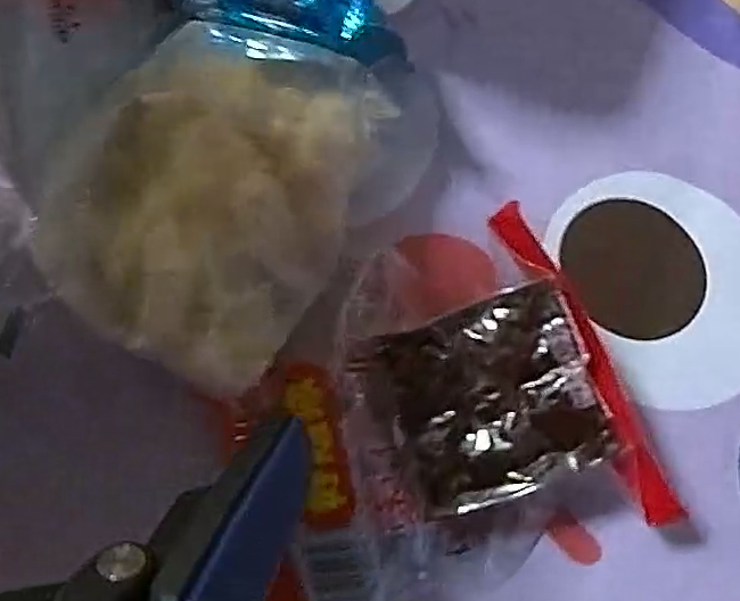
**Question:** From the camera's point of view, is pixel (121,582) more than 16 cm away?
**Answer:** No

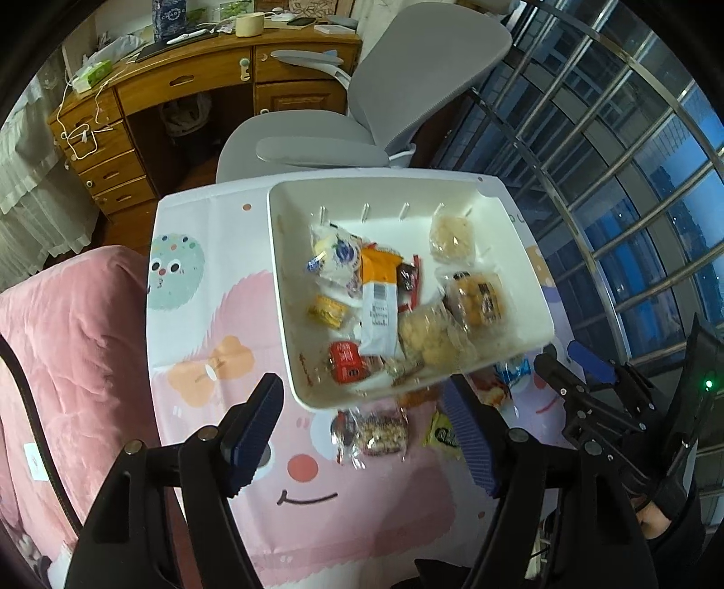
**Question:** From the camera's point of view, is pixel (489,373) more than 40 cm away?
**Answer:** No

